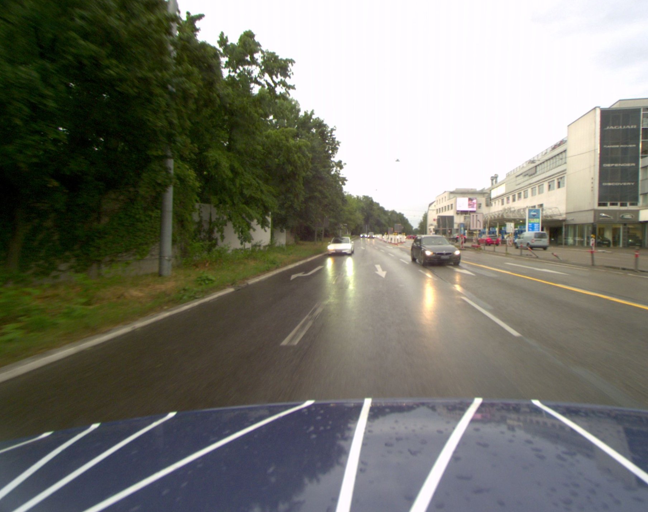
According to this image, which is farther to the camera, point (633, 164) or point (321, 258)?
point (633, 164)

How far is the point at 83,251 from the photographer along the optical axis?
1056 centimetres

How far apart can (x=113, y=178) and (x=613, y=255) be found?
95.9ft

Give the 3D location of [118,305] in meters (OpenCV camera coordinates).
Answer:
(-4.32, 1.03, 7.85)

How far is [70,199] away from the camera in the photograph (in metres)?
10.4

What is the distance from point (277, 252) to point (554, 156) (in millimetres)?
54569

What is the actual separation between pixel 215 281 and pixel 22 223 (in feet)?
15.0

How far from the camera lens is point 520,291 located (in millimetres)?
8436

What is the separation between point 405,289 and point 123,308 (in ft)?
22.3

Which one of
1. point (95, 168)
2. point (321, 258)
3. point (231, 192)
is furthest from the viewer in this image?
point (321, 258)

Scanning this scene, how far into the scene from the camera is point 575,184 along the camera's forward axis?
1730 inches

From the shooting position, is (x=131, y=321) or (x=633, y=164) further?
(x=633, y=164)

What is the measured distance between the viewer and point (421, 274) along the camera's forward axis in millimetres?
12417

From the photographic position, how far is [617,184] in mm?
37855

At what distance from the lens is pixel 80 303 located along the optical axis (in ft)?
24.8

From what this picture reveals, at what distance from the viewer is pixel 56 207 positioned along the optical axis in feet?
26.9

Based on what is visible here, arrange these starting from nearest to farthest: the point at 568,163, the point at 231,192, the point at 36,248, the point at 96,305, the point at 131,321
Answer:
the point at 131,321, the point at 96,305, the point at 36,248, the point at 231,192, the point at 568,163

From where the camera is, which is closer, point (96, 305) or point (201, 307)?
point (96, 305)

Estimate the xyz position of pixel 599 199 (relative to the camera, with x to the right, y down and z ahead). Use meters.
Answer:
(37.13, -7.52, 38.69)

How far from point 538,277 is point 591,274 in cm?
245

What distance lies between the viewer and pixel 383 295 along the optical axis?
8701 millimetres

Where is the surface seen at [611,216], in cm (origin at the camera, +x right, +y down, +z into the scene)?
(3862, -522, 3835)

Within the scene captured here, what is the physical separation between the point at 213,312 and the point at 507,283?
27.8 feet
